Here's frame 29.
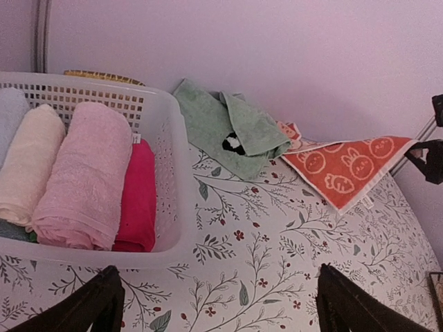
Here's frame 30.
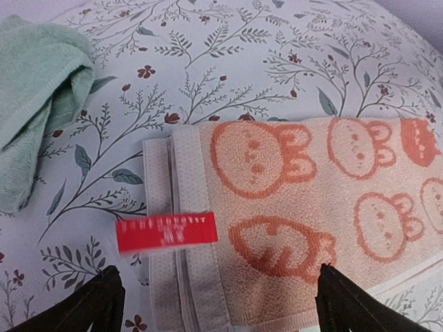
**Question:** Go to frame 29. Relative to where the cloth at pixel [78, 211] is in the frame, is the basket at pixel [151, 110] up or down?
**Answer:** Up.

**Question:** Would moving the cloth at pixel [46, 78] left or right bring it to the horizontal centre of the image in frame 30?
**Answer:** Right.

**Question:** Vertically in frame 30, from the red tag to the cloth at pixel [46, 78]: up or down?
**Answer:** Up.

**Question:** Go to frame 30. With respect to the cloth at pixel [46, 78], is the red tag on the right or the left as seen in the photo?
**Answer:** Right.

